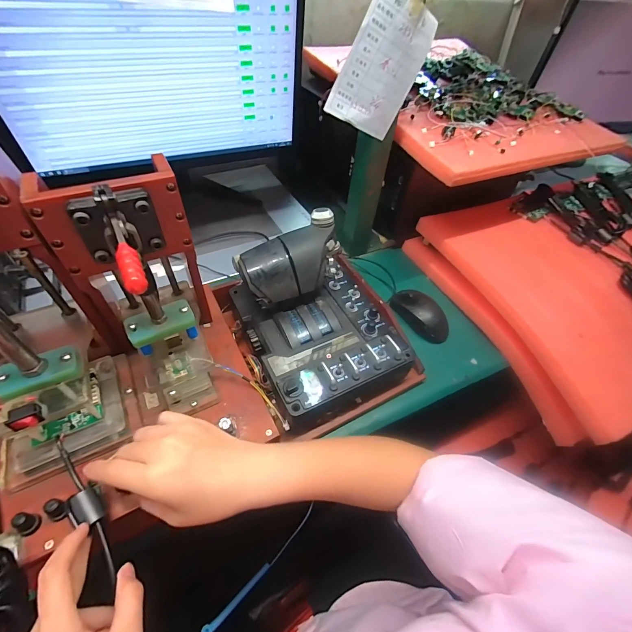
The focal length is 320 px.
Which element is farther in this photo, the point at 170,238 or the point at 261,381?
the point at 261,381

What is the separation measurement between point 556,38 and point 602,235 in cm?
46.8

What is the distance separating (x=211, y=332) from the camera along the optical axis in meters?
0.42

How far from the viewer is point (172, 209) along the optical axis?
288 millimetres

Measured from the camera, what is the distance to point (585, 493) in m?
0.60

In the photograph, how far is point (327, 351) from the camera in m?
0.42

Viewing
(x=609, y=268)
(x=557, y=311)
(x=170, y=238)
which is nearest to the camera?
(x=170, y=238)

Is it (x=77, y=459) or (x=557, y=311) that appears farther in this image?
(x=557, y=311)

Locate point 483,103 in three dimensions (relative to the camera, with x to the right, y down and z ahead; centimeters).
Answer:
(28.5, -36.1, 55.0)

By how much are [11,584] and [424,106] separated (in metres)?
0.74

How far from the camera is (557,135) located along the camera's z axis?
552 millimetres

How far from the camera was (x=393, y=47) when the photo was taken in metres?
0.40

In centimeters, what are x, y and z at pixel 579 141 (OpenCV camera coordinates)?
(45.0, -29.9, 55.3)

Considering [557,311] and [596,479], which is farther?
[596,479]

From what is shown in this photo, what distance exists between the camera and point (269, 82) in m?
0.60

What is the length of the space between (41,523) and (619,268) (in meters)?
0.81

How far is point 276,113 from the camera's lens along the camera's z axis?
647 mm

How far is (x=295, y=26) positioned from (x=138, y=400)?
0.63m

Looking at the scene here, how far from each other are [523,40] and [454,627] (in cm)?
123.9

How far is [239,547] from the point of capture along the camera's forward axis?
0.66 m

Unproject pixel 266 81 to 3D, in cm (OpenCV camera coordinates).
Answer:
(-9.2, -43.2, 59.8)

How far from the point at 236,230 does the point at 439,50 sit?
579 millimetres

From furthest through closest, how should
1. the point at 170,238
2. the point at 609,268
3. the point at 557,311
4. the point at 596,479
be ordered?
the point at 596,479
the point at 609,268
the point at 557,311
the point at 170,238
